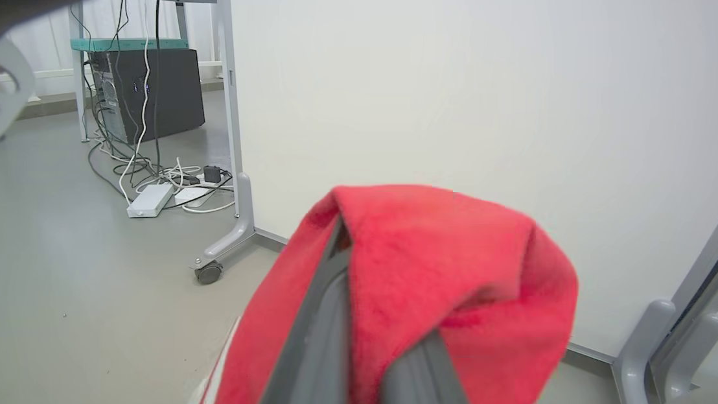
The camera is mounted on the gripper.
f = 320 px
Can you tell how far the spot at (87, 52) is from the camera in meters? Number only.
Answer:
1.430
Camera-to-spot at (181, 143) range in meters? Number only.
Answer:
1.825
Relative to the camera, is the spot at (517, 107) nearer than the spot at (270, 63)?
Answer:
Yes
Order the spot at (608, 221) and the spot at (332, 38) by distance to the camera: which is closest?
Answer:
spot at (608, 221)
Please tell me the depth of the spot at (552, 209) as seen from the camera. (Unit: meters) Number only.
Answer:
0.555
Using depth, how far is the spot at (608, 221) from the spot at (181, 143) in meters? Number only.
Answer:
1.981
